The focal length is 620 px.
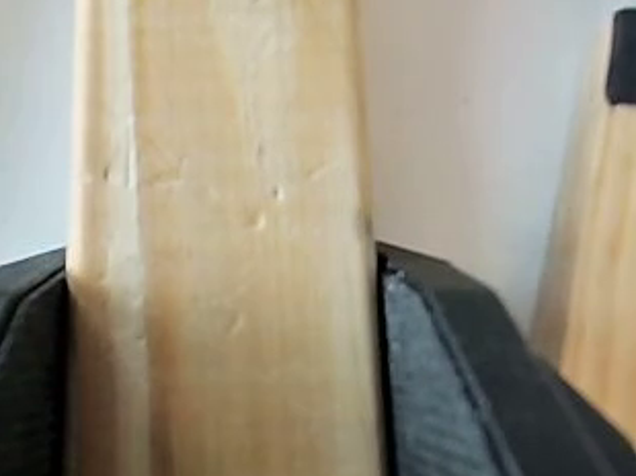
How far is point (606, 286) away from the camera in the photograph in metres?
0.097

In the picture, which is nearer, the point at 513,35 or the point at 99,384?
the point at 99,384

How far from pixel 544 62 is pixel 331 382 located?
0.068 meters

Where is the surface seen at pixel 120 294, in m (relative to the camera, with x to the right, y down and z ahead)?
(-0.026, 0.007, 0.079)

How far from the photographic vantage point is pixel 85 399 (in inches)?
3.03

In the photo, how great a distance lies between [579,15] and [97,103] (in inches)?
3.29

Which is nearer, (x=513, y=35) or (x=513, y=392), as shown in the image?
(x=513, y=392)

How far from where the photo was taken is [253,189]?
0.276 feet

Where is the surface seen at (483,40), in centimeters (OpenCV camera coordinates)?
(2.8, -3.4, 11.2)

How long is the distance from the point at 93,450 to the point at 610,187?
0.083m

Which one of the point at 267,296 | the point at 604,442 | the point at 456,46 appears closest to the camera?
the point at 604,442

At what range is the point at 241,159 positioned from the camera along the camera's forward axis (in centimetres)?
8.5

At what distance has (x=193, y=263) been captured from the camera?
8.1cm

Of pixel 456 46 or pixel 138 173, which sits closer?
pixel 138 173

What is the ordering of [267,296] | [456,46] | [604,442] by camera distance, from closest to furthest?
[604,442]
[267,296]
[456,46]

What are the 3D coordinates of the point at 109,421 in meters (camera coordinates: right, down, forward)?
(-0.026, 0.023, 0.077)

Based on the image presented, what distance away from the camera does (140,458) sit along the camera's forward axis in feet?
0.251

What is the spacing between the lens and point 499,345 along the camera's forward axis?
6.9 cm

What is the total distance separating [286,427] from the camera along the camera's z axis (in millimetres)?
79

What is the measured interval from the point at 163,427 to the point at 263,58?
52 mm

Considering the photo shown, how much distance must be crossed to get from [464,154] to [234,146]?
43 mm

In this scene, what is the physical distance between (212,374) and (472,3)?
7.9 cm

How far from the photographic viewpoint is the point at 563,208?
0.105 meters
